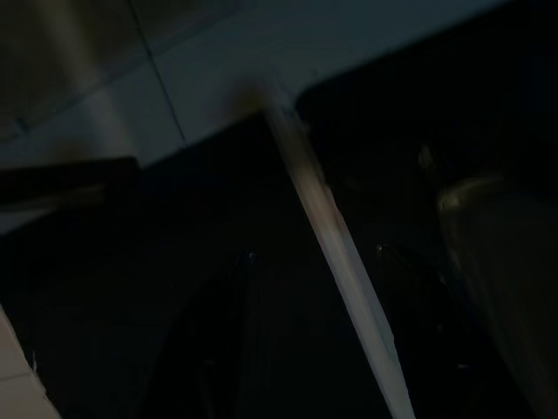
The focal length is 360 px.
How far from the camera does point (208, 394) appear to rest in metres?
0.071

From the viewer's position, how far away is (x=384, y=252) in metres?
0.098

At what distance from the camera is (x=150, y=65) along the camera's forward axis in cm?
65.5

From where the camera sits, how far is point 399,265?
0.294 ft

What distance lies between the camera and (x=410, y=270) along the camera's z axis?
0.282 ft
